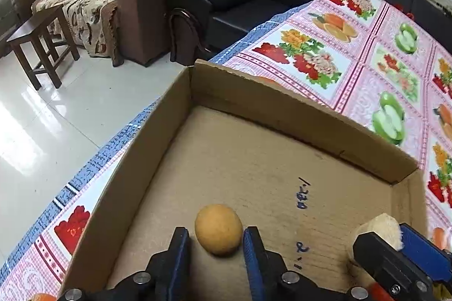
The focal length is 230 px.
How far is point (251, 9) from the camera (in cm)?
96.9
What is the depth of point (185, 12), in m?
0.97
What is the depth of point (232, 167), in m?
0.15
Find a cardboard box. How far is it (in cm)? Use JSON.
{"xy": [287, 123], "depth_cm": 16.1}
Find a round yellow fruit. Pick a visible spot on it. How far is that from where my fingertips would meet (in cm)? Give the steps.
Where the fingertips would meet: at (215, 234), depth ~ 13.1 cm
Round yellow fruit: at (219, 234), depth ~ 11.4 cm
Ahead = object depth - fingertip depth = 11.4 - 13.1 = -1.7 cm
Right of the fingertips ~ 0.2 cm
Down from the fingertips ~ -0.4 cm
Total distance = sqrt(ahead**2 + right**2 + down**2) = sqrt((-1.7)**2 + 0.2**2 + (-0.4)**2) = 1.8 cm
